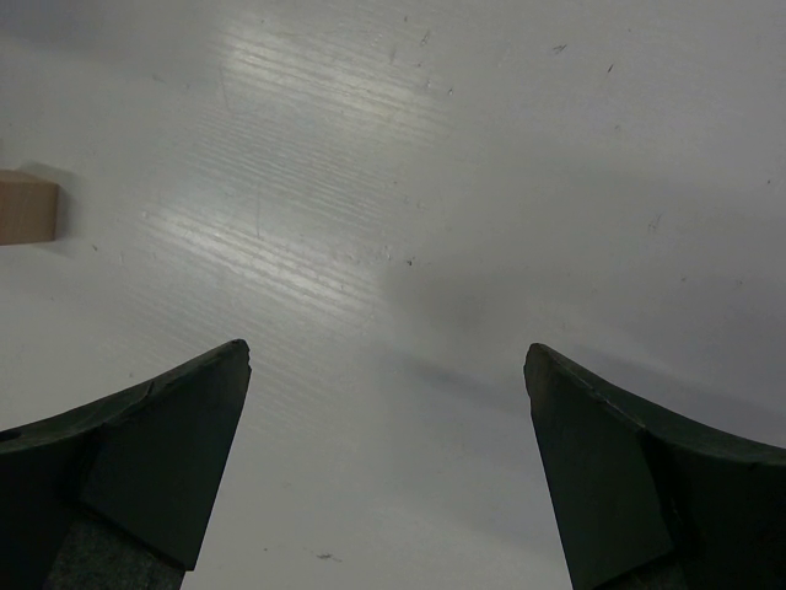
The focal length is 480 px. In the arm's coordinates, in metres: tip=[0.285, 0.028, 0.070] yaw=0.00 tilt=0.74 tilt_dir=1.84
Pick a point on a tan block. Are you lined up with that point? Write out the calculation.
Tan block: pixel (28, 197)
Spot straight below the gripper: (425, 313)
Error right in the picture ≈ -0.189 m
Error up in the picture ≈ 0.051 m
Picture right, in the arm's axes = (cos(yaw), sin(yaw)) = (cos(0.00), sin(0.00)) = (1.000, 0.000)
Picture up, in the arm's axes = (-sin(yaw), cos(yaw)) = (0.000, 1.000)
Move = error right * picture right + error up * picture up = -0.189 * (1.000, 0.000) + 0.051 * (0.000, 1.000) = (-0.189, 0.051) m
New position = tip + move = (0.285, 0.028) + (-0.189, 0.051) = (0.096, 0.079) m
Length of the move = sqrt((-0.189)^2 + 0.051^2) = 0.196 m
Lined up (within 0.02 m)? 0.196 >= 0.02, so no
